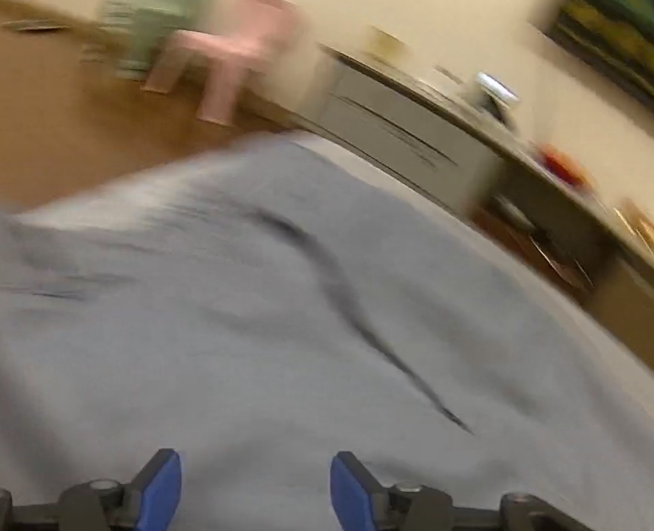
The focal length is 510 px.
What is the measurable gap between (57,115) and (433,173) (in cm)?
120.9

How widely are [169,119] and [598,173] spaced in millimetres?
1515

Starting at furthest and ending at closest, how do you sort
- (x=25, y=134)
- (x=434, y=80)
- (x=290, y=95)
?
1. (x=290, y=95)
2. (x=434, y=80)
3. (x=25, y=134)

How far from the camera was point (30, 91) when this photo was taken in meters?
1.55

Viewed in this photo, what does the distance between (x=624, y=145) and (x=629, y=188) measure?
0.15 metres

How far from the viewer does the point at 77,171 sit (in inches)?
48.90

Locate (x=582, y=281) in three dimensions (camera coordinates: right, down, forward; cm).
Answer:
(82.7, 2.2, 150.2)

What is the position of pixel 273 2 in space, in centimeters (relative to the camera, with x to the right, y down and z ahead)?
(-17.6, -105.6, 183.5)

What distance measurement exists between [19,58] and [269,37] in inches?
42.37

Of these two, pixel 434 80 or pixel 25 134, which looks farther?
pixel 434 80

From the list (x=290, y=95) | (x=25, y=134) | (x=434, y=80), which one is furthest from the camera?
(x=290, y=95)

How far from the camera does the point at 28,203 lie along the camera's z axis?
3.493 feet

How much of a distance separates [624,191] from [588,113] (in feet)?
0.95

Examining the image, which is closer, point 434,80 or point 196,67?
point 434,80

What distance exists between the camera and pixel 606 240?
5.008 feet

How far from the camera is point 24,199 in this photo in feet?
3.50

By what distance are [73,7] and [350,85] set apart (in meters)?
1.73

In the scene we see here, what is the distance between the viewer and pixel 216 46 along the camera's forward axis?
68.05 inches

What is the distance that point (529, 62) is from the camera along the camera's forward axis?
1571 mm

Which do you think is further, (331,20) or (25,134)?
(331,20)

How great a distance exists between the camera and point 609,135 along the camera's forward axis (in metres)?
1.53

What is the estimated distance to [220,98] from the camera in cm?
177.1

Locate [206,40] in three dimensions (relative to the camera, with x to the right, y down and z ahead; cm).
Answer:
(-41.5, -85.3, 174.1)
